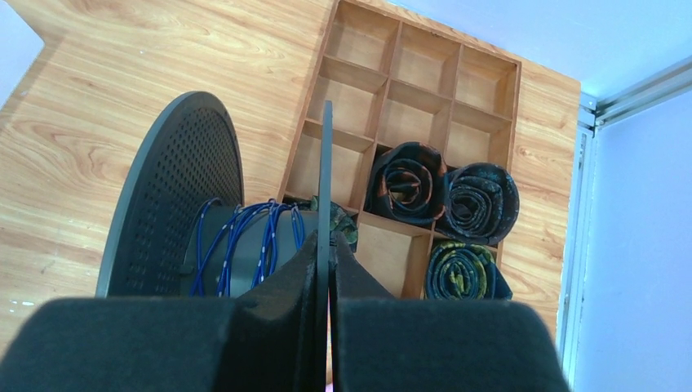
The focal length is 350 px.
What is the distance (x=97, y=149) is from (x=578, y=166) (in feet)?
2.138

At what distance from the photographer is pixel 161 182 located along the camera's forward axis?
0.130 m

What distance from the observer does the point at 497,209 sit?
402mm

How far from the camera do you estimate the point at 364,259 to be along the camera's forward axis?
1.345 ft

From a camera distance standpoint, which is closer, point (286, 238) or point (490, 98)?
point (286, 238)

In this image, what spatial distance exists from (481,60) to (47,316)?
52.5cm

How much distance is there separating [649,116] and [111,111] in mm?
715

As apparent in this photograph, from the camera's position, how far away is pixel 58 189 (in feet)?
1.182

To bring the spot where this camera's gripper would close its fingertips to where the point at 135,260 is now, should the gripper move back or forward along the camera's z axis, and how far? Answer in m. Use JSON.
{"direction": "back", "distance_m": 0.034}

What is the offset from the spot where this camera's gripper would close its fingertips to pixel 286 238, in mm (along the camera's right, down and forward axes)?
(-20, 1, 17)

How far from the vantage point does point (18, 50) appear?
361mm

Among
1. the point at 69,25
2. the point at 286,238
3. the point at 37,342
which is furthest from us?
the point at 69,25

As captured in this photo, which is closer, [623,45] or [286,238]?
[286,238]

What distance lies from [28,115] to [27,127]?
1.4 cm

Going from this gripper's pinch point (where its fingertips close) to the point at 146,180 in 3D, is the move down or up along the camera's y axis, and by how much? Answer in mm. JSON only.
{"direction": "up", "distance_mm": 24}

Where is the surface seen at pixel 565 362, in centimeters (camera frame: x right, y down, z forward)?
(30.2, 22.8, 47.1)

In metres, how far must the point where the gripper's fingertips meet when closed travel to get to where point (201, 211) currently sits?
0.064

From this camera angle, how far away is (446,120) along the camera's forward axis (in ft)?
1.406

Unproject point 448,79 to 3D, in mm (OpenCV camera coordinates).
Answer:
(138, -149, 458)

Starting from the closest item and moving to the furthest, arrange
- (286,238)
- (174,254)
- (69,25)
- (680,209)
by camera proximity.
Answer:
(174,254) < (286,238) < (69,25) < (680,209)

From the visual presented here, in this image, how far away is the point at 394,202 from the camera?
14.93 inches

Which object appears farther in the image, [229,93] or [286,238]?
[229,93]

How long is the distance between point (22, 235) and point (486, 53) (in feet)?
1.858

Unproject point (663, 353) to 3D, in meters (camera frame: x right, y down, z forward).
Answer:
(0.372, 0.185, 0.405)

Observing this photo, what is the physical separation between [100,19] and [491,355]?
0.526m

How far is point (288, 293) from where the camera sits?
8.2 centimetres

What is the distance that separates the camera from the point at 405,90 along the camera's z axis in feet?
1.419
